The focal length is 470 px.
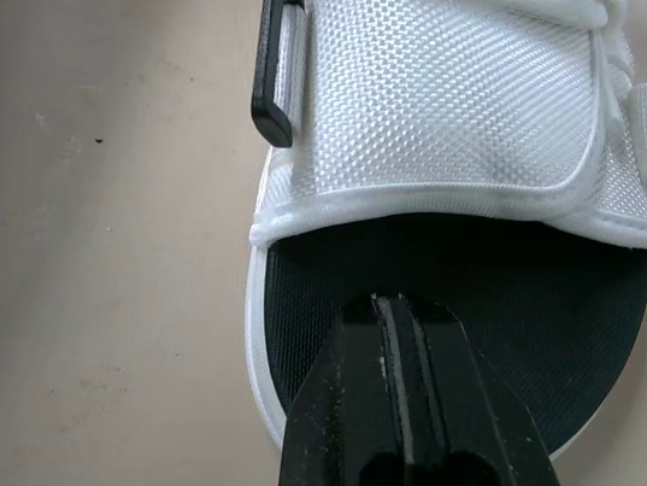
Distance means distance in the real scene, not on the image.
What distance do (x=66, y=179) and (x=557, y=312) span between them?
0.137 m

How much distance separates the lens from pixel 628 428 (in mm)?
127

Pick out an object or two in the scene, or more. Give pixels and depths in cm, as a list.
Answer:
- sandal (443, 93): 9.6 cm

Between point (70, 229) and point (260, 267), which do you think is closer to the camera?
point (260, 267)

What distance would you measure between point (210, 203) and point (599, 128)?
10.6cm

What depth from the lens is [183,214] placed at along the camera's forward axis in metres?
0.136

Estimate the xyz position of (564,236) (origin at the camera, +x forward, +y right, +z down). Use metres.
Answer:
(0.115, 0.061, -0.002)

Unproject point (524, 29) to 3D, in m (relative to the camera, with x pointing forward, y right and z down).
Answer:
(0.110, 0.048, -0.051)

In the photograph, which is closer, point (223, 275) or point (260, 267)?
point (260, 267)

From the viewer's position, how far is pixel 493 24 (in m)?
0.106

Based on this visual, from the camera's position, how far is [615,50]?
0.125 metres

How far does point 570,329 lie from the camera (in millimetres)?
109

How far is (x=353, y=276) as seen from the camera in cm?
10.0

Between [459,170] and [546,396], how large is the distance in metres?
0.056

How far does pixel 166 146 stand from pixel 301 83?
6.5cm

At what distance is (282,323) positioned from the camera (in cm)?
9.8

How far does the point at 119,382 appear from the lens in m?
0.114
